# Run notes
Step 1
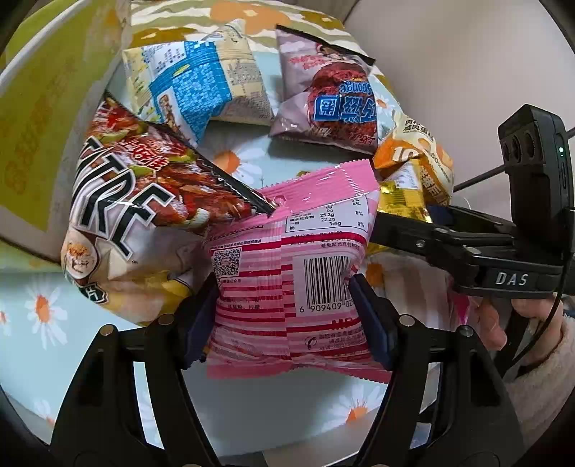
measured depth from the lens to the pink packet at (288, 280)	9 centimetres
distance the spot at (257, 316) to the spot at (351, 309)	4 centimetres
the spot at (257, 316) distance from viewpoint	9 centimetres
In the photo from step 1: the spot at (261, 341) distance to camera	9 centimetres
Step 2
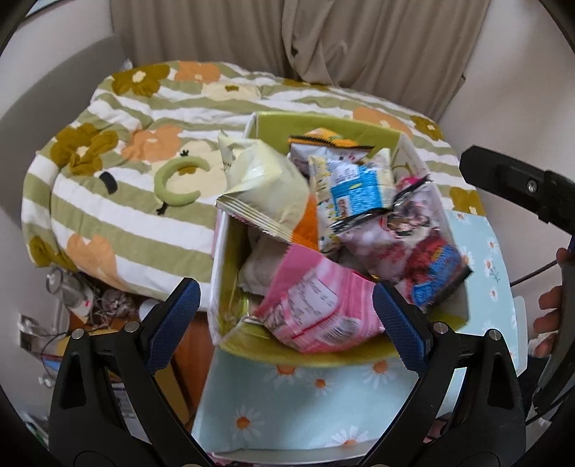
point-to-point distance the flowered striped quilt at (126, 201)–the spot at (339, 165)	65 centimetres
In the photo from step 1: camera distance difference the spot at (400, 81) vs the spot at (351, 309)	65 centimetres
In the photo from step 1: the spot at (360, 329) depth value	8 centimetres
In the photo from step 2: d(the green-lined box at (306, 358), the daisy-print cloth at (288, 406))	13 centimetres
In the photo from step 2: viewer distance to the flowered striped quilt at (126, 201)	56 centimetres
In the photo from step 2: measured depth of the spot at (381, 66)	98 centimetres
